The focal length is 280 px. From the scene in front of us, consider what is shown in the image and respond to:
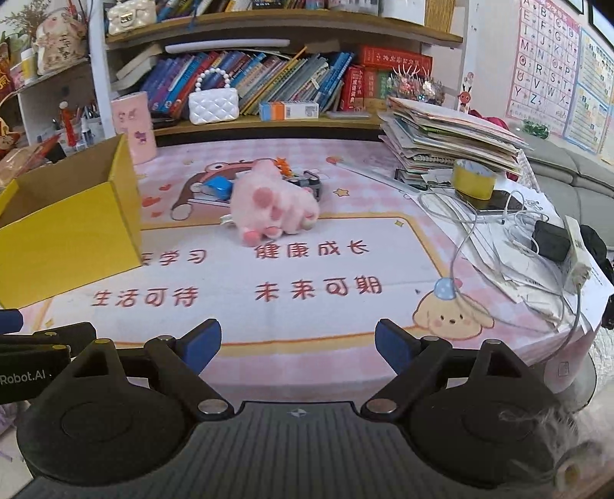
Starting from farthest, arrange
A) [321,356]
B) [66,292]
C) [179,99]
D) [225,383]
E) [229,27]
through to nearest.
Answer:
[179,99]
[229,27]
[66,292]
[321,356]
[225,383]

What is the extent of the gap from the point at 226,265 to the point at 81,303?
188 millimetres

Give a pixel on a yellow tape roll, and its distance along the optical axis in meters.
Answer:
(474, 180), 0.416 meters

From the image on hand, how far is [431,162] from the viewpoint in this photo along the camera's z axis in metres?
0.51

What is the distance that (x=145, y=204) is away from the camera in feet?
1.39

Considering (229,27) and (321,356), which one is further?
(229,27)

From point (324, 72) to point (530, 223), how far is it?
0.60 metres

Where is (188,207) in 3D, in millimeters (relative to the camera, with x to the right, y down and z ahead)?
(-166, -72, 415)

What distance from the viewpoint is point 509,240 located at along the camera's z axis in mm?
353

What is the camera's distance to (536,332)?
0.24m

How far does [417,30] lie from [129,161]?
2.305 feet

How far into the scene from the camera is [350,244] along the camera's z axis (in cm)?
35.5

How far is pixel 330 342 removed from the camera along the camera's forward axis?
0.25m

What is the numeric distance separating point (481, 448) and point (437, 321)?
0.26 metres

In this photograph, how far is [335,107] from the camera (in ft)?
2.30

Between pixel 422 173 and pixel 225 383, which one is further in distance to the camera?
pixel 422 173

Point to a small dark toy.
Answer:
(309,182)

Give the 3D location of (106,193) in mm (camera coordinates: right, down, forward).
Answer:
(-195, -62, 242)

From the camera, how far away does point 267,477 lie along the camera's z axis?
36 millimetres

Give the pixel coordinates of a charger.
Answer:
(551, 239)
